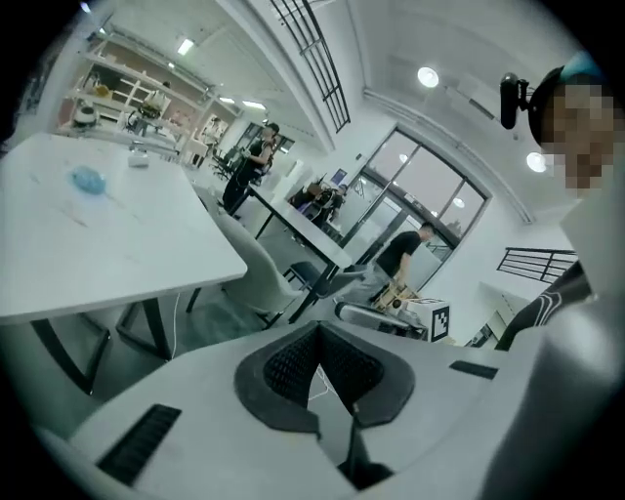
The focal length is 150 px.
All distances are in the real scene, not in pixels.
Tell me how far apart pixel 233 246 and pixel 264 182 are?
453.5 cm

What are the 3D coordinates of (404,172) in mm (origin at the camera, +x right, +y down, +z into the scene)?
(2488, -2160, 3542)

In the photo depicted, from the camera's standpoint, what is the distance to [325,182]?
396.6 cm

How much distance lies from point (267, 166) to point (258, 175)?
18.8 centimetres

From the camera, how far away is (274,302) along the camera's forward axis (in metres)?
0.517

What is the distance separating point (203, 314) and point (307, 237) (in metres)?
0.878

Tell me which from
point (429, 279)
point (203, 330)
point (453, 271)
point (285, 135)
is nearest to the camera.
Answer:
point (203, 330)

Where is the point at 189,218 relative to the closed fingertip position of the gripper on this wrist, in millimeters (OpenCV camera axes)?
(-341, -135, 208)

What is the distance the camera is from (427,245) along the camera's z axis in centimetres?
344.7

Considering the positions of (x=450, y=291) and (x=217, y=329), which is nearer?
(x=217, y=329)

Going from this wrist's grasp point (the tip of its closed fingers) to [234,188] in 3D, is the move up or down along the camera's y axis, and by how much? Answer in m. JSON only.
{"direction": "up", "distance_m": 0.936}

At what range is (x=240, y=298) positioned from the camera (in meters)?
0.497

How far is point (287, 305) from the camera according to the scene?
58.4 centimetres

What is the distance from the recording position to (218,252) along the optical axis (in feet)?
0.996

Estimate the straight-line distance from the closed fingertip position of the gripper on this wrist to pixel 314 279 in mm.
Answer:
1198

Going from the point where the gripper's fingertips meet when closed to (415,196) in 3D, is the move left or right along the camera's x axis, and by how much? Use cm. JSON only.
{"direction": "right", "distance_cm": 269.5}

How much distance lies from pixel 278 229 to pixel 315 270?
1925 mm

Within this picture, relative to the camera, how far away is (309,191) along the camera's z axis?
3672mm

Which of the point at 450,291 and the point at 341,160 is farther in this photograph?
the point at 341,160

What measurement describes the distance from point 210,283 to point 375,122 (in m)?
5.345

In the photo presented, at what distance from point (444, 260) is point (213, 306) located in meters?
4.818

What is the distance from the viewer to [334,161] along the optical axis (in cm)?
392.3

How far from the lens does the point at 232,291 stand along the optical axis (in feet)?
1.618

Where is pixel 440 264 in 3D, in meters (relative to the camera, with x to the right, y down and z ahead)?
(3.371, 0.413, 3.314)

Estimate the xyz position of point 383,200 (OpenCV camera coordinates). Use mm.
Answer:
(1857, -1342, 3804)

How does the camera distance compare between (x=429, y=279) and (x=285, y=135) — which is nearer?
(x=429, y=279)

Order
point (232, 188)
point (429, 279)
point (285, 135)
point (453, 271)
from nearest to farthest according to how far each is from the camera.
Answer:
point (232, 188) < point (453, 271) < point (429, 279) < point (285, 135)
